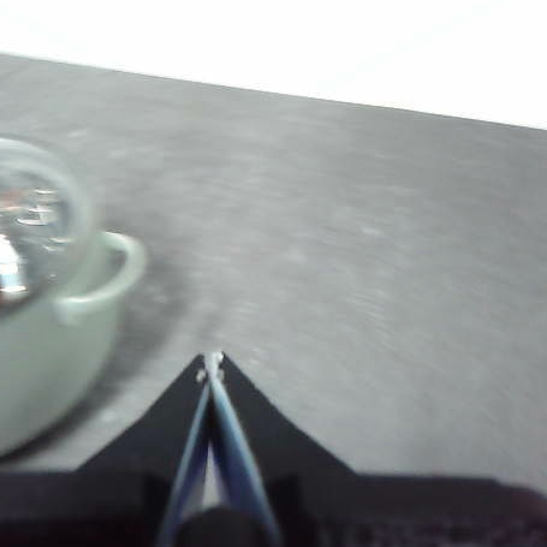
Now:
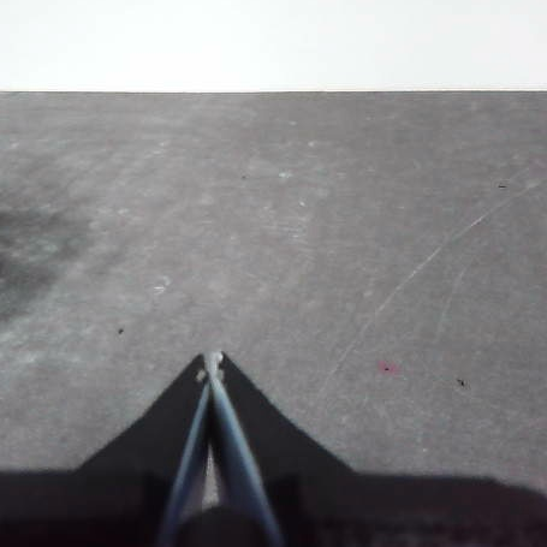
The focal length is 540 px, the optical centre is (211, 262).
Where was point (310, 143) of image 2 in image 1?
[398, 190]
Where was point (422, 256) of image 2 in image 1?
[490, 362]
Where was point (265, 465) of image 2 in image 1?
on the gripper
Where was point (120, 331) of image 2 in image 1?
hidden
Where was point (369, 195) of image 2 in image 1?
[449, 273]
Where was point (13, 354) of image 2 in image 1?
hidden
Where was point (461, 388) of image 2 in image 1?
hidden
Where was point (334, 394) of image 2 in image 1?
hidden
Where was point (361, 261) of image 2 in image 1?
[434, 359]
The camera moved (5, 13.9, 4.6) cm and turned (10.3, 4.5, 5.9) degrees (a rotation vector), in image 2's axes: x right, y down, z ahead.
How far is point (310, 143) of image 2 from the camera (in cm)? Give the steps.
Same point in image 1: (398, 190)
Lens distortion: small
With the camera's turn undone = (398, 190) rotated by (-10.3, -4.5, -5.9) degrees = (347, 272)
Parallax in y = 272 - 143 = 129 px
Pixels from centre = 272 - 262 = 10 px
Depth = (focal length * move down - pixels from centre * move ahead) / parallax = (540 * 13.9 - 10 * 4.6) / 129 = (7506 - 46) / 129 = 7460 / 129 = 57.8 cm
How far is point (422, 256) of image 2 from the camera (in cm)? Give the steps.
Same point in image 1: (490, 362)
Lens distortion: small
With the camera's turn undone = (490, 362) rotated by (-10.3, -4.5, -5.9) degrees = (463, 433)
Parallax in y = 433 - 256 = 177 px
Pixels from centre = 433 - 262 = 171 px
Depth = (focal length * move down - pixels from centre * move ahead) / parallax = (540 * 13.9 - 171 * 4.6) / 177 = (7506 - 786.6) / 177 = 6719.4 / 177 = 38.0 cm
